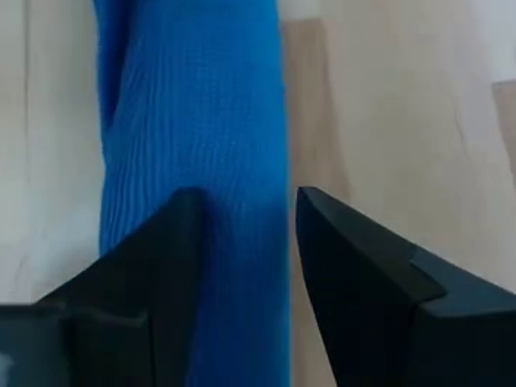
In this camera frame, the fingers aim at the blue microfiber towel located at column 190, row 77 once they move up.
The lateral offset of the blue microfiber towel from the gripper fingertips is 13 mm left.
Counting only the direction the gripper points, the blue microfiber towel is ahead of the jaw tips by 20 mm.
